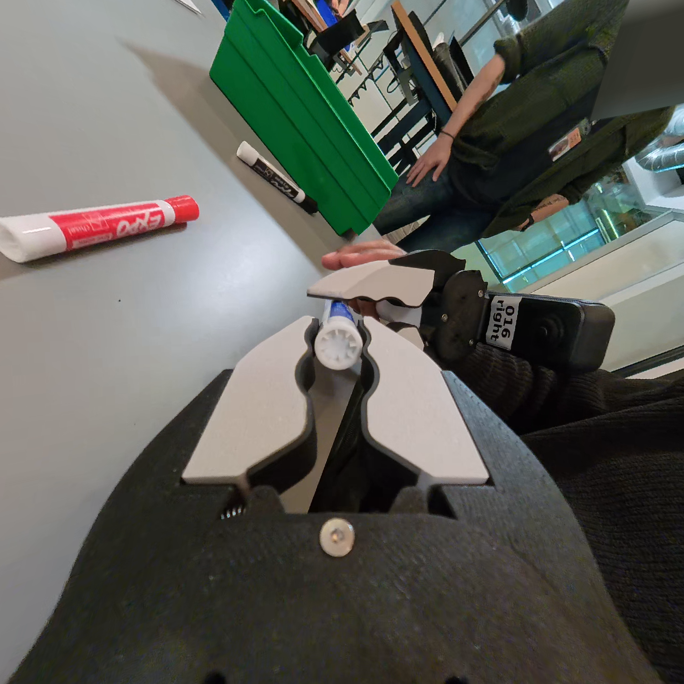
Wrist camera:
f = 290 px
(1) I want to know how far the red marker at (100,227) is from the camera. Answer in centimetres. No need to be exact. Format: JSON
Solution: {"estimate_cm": 15}
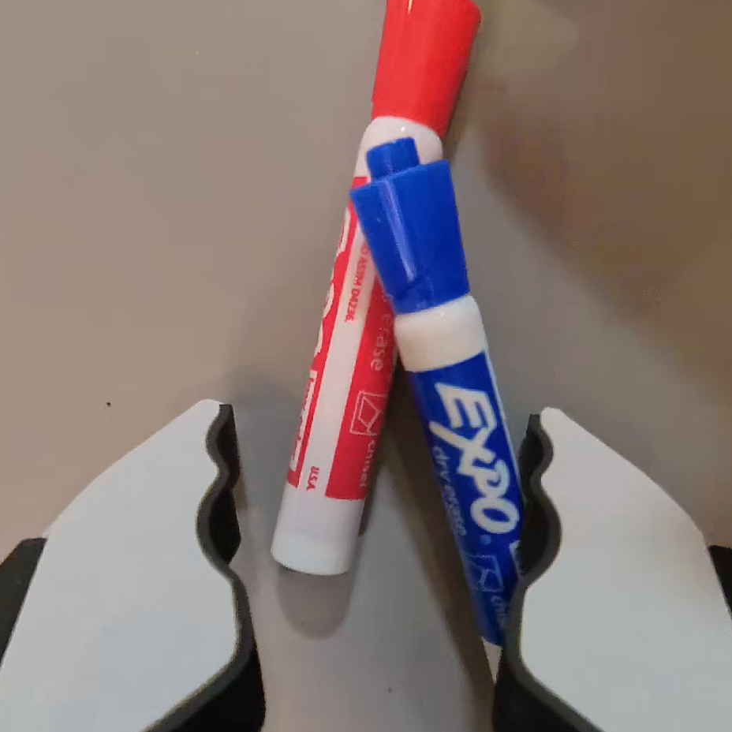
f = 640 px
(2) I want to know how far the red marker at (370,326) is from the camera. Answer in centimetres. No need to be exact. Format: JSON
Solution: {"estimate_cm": 13}
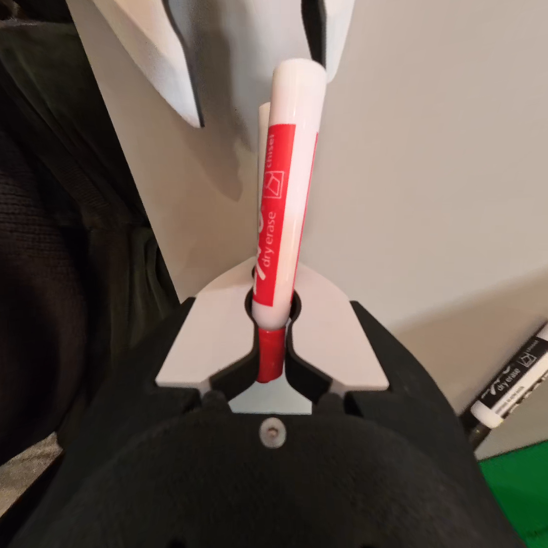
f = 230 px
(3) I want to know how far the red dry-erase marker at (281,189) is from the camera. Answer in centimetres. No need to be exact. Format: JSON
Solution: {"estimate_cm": 8}
